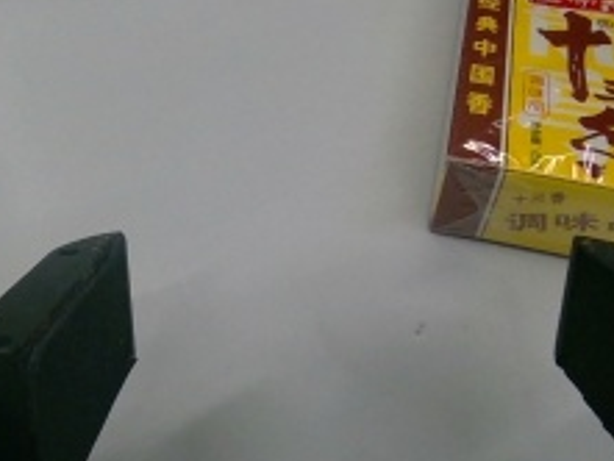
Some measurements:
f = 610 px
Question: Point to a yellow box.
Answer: (587, 81)

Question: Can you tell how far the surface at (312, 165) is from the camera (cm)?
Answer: 16

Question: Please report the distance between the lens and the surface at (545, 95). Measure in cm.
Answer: 14

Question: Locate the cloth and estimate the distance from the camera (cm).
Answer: cloth not found

